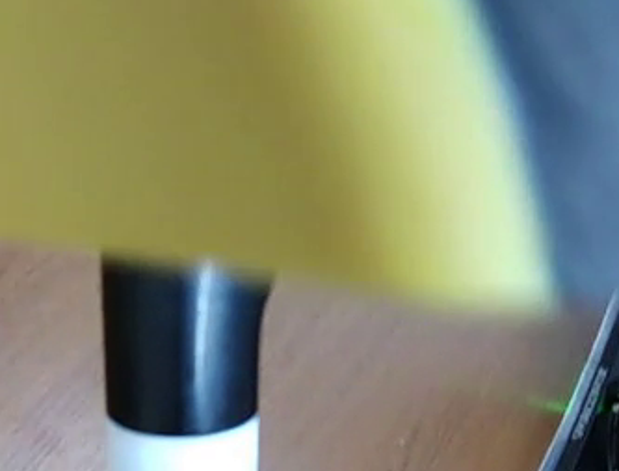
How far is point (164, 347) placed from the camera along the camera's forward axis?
0.064 m

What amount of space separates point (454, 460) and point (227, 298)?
0.230 m

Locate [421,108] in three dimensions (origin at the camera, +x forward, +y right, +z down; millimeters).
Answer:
(28, 4, -5)

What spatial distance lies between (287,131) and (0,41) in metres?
0.014

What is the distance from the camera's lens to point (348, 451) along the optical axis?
9.65 inches

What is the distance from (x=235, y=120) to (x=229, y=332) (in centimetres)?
3.8

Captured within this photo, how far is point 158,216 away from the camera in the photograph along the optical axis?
0.033 metres

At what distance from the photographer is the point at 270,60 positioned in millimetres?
28

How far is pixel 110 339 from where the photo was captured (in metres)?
0.066

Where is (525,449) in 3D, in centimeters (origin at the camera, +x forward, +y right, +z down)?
(30.0, 8.9, 8.4)

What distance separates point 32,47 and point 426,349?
0.843ft

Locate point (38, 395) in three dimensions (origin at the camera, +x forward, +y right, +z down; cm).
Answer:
(19.0, -6.9, 4.1)

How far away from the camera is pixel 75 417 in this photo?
19.4 centimetres

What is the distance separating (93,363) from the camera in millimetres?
202

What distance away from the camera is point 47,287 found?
20.0cm

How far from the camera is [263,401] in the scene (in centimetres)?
23.1
